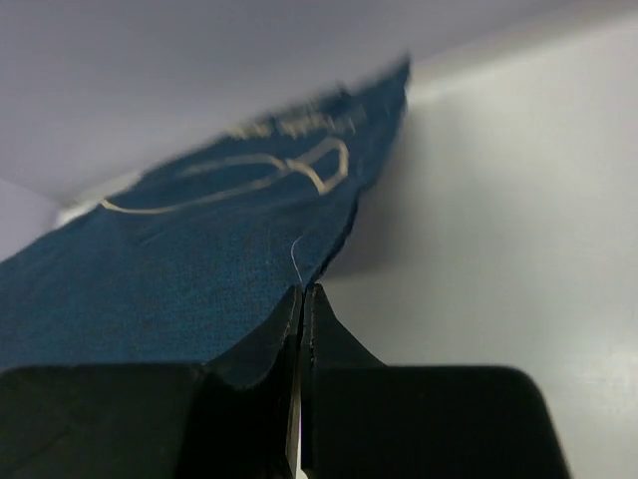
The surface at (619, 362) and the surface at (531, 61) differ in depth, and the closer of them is the surface at (619, 362).
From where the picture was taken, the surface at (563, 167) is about 34.7 centimeters away.
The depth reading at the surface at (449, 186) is 39.5 centimeters.
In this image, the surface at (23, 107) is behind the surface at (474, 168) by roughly 17.9 centimeters.
